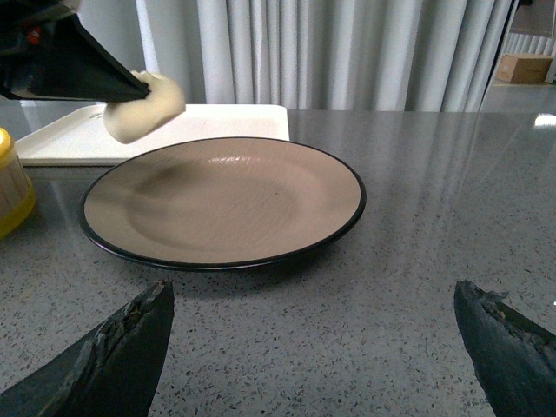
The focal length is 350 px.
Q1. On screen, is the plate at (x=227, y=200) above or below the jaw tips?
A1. above

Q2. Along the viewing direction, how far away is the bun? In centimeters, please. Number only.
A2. 25.2

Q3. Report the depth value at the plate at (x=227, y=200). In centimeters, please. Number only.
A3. 32.1

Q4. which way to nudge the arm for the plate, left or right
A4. left

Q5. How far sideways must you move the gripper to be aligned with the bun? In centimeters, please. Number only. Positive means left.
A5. +10.7

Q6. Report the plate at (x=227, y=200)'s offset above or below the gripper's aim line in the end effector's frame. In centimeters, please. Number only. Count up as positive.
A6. -8.1

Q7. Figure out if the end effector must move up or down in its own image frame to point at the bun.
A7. up

